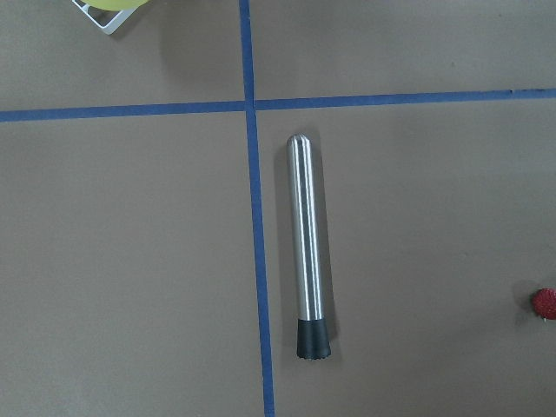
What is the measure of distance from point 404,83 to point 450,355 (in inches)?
10.85

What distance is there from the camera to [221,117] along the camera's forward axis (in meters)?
0.387

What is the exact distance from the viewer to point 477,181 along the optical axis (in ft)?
1.336

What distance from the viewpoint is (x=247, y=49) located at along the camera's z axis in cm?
38.9

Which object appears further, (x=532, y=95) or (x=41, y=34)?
(x=532, y=95)

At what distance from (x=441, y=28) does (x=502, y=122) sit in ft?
0.370

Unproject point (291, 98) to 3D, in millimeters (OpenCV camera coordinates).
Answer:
(13, -109, 393)

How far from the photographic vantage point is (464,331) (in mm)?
406

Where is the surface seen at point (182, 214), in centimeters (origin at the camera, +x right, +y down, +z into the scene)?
(-9.2, 0.3, 38.4)

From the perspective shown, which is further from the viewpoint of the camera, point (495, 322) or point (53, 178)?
point (495, 322)

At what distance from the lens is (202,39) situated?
0.386 meters

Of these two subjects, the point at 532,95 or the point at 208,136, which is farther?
the point at 532,95

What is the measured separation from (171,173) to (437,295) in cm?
28.7

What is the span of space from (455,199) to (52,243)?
391 millimetres

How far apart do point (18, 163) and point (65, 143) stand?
0.152 feet

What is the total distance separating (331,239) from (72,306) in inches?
9.92

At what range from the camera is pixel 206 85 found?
0.386 meters

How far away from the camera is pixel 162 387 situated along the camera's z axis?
1.254 ft

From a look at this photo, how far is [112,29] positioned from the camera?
0.373 meters

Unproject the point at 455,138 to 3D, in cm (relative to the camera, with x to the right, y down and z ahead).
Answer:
(17.8, -7.3, 40.5)

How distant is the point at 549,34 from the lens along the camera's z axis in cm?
41.3
